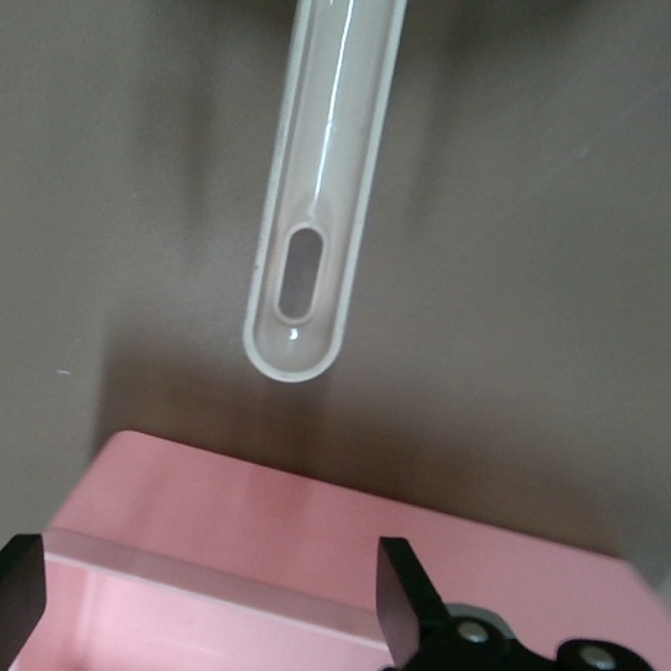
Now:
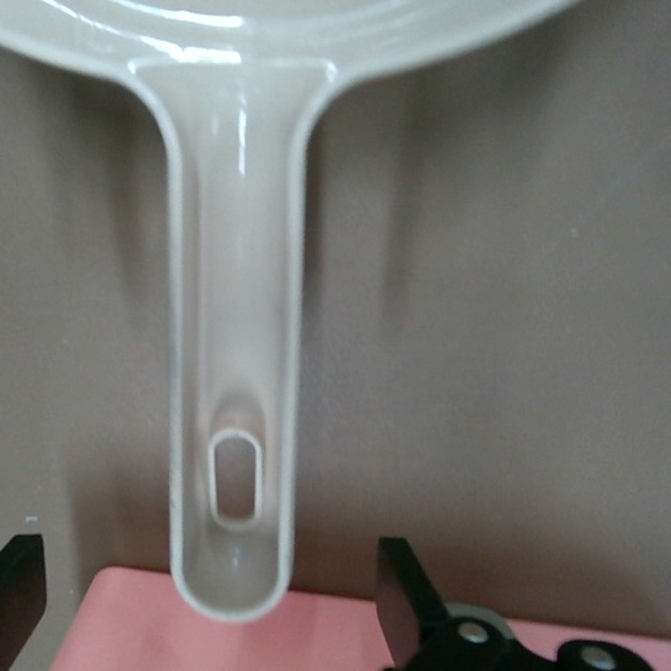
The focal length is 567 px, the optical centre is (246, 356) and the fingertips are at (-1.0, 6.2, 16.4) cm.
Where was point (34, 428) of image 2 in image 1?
[86, 279]
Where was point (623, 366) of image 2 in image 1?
[607, 281]
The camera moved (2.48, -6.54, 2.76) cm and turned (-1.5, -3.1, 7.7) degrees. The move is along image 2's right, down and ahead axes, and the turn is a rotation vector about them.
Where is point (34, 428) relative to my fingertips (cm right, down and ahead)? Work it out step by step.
In image 1: (86, 279)
Lens distortion: small
Corrected for the turn = (86, 279) rotated by (1.5, 3.1, -7.7) degrees = (108, 285)
Parallax in y = 285 - 428 = -143 px
Pixels from centre = 285 - 356 = -71 px
Depth = (focal length × move down - pixels from centre × move ahead) / parallax = (567 × (-6.54) - (-71) × 2.76) / (-143) = (-3708.18 - (-195.96)) / (-143) = -3512.22 / (-143) = 24.6 cm
Right of the camera = (x - centre x) × depth / focal length = (34 - 246) × 24.6 / 567 = -9.2 cm
Down from the camera = (y - centre y) × depth / focal length = (428 - 356) × 24.6 / 567 = 3.1 cm
From the fingertips = (right, down, depth) - fingertips = (-9.2, 3.1, 24.6) - (-1.0, 6.2, 16.4) = (-8.2, -3.1, 8.2) cm
Between the fingers? no
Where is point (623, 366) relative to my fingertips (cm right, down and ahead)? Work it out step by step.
In image 1: (607, 281)
Lens distortion: small
Corrected for the turn = (607, 281) rotated by (1.5, 3.1, -7.7) degrees = (638, 211)
Parallax in y = 211 - 366 = -155 px
Pixels from centre = 211 - 356 = -145 px
Depth = (focal length × move down - pixels from centre × move ahead) / parallax = (567 × (-6.54) - (-145) × 2.76) / (-155) = (-3708.18 - (-400.2)) / (-155) = -3307.98 / (-155) = 21.3 cm
Right of the camera ≈ 14.3 cm
Down from the camera ≈ 0.4 cm
From the fingertips = (right, down, depth) - fingertips = (14.3, 0.4, 21.3) - (-1.0, 6.2, 16.4) = (15.3, -5.8, 4.9) cm
Between the fingers? no
